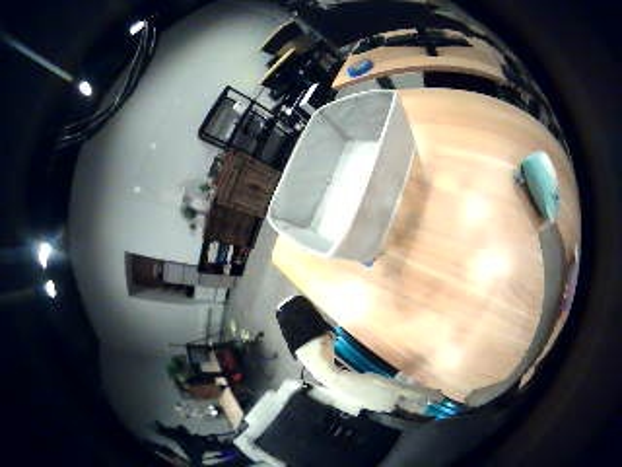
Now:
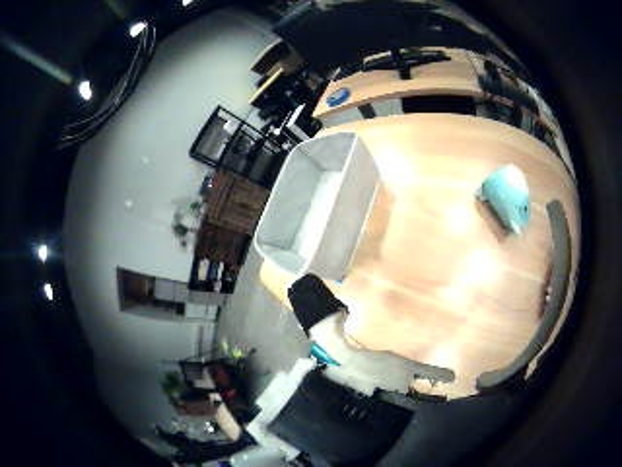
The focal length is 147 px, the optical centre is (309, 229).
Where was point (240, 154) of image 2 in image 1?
[250, 135]
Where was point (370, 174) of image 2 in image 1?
[406, 141]
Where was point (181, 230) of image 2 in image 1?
[190, 213]
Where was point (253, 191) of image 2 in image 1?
[265, 173]
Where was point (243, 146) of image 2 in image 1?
[254, 127]
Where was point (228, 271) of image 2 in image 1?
[238, 254]
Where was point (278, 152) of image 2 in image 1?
[291, 133]
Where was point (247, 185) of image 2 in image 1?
[258, 167]
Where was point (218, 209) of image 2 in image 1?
[228, 191]
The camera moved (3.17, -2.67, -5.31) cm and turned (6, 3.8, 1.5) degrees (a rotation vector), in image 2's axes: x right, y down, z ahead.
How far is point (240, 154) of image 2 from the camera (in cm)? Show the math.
Match in image 1: (250, 135)
Lens distortion: too large to triangulate
Depth ≈ 221.5 cm
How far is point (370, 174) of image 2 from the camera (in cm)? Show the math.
Match in image 1: (406, 141)
Lens distortion: too large to triangulate
Depth ≈ 33.1 cm
